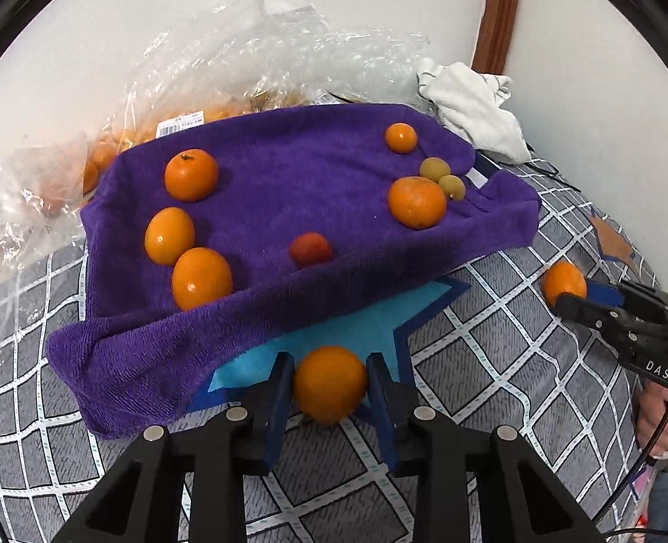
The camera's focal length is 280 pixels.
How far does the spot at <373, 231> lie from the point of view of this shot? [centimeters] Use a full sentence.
From the viewpoint of this photo, the spot at <373, 231> is 18.8 cm away.
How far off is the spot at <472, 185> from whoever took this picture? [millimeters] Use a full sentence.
The spot at <472, 185> appears at a camera distance of 244 mm.
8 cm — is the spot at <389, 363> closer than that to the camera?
No
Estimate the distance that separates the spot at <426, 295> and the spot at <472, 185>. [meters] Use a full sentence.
A straight line from the spot at <426, 295> to the spot at <472, 185> would be 0.153 m long.
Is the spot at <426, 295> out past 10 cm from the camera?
Yes
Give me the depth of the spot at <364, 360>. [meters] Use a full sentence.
The range from the camera to the spot at <364, 360> is 0.134 m.
